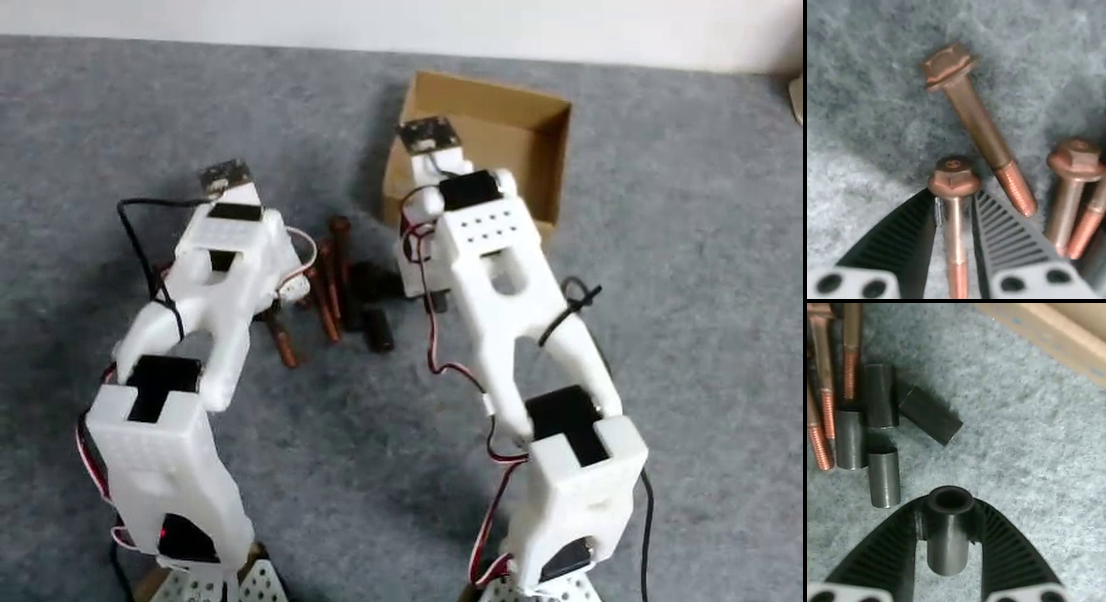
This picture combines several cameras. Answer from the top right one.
What's the z-distance of the point at (1022, 202) from the camera? 10.4 cm
Between the point at (826, 254) and the grey bench @ (832, 93), which is at greater depth? The point at (826, 254)
Tell me the distance from the viewpoint to the copper bolt @ (954, 178). 9.6 cm
Given the point at (1055, 236) and the point at (960, 70), return the one farther from the camera. The point at (1055, 236)
What's the z-distance of the point at (998, 261) from the camera? 8.3 cm
What's the z-distance of the point at (890, 245) from the camera? 9.1 cm
distance camera the point at (1088, 121) 9.4 cm
